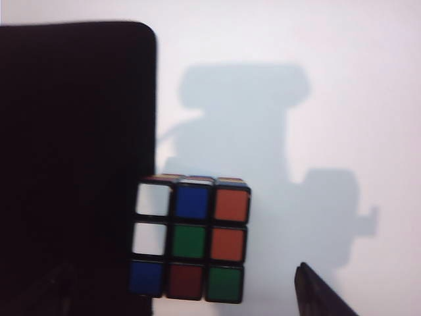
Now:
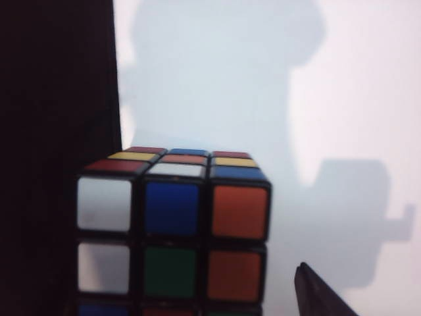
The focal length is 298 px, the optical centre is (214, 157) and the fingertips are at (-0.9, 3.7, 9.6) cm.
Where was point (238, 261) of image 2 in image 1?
[229, 235]
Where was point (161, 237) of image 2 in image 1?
[185, 219]
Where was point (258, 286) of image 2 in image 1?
[242, 252]
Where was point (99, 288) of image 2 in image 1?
[146, 251]
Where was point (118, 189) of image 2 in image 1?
[162, 190]
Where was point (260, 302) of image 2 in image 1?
[243, 262]
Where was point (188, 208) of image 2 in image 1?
[201, 202]
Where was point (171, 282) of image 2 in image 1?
[189, 248]
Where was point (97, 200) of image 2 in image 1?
[149, 197]
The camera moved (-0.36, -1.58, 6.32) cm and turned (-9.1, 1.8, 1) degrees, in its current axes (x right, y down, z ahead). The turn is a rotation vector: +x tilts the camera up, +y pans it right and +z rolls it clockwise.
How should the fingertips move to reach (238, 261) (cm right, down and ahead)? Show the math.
Match in image 1: (229, 235)
Lens distortion: small
With the camera's turn undone = (229, 235) rotated by (9.1, -1.8, -1) degrees = (220, 186)
Parallax in y = 186 - 261 = -75 px
Pixels from centre = 186 - 157 = 29 px
Depth = (focal length * move down - pixels from centre * move ahead) / parallax = (298 * (-1.58) - 29 * 6.32) / (-75) = (-470.84 - 183.28) / (-75) = -654.12 / (-75) = 8.7 cm
Right of the camera = (x - centre x) * depth / focal length = (238 - 214) * 8.7 / 298 = 0.7 cm
Down from the camera = (y - centre y) * depth / focal length = (261 - 157) * 8.7 / 298 = 3.0 cm
From the fingertips = (right, down, depth) - fingertips = (0.7, 3.0, 8.7) - (-0.9, 3.7, 9.6) = (1.6, -0.7, -0.9) cm
Between the fingers? maybe
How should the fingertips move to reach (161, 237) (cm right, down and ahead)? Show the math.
Match in image 1: (185, 219)
Lens distortion: small
With the camera's turn undone = (185, 219) rotated by (9.1, -1.8, -1) degrees = (177, 172)
Parallax in y = 172 - 237 = -65 px
Pixels from centre = 172 - 157 = 15 px
Depth = (focal length * move down - pixels from centre * move ahead) / parallax = (298 * (-1.58) - 15 * 6.32) / (-65) = (-470.84 - 94.8) / (-65) = -565.64 / (-65) = 8.7 cm
Right of the camera = (x - centre x) * depth / focal length = (161 - 214) * 8.7 / 298 = -1.5 cm
Down from the camera = (y - centre y) * depth / focal length = (237 - 157) * 8.7 / 298 = 2.3 cm
From the fingertips = (right, down, depth) - fingertips = (-1.5, 2.3, 8.7) - (-0.9, 3.7, 9.6) = (-0.6, -1.4, -0.9) cm
Between the fingers? maybe
